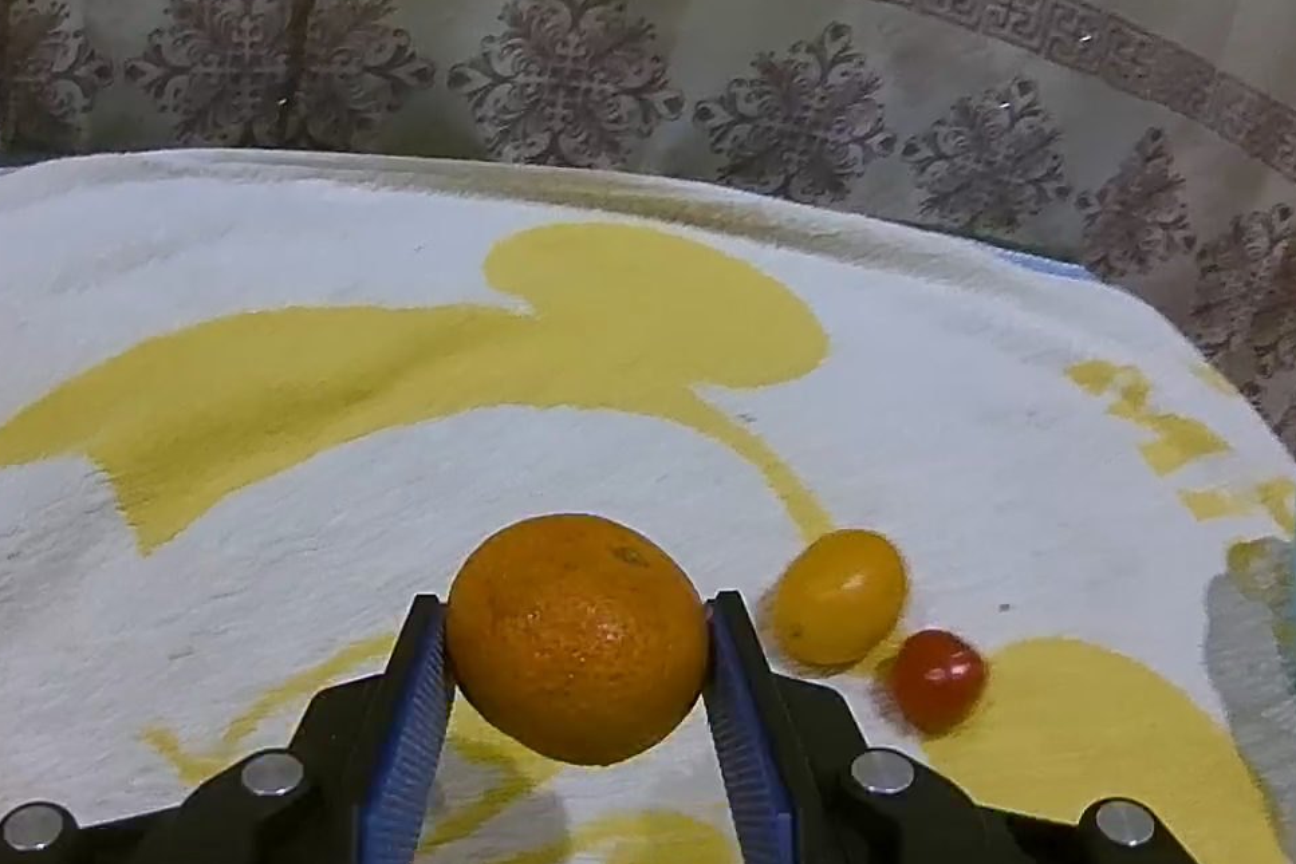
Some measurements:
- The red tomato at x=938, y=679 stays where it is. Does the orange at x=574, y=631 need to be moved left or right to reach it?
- right
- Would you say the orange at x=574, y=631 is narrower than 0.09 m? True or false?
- true
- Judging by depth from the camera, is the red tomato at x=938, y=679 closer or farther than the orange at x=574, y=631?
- farther
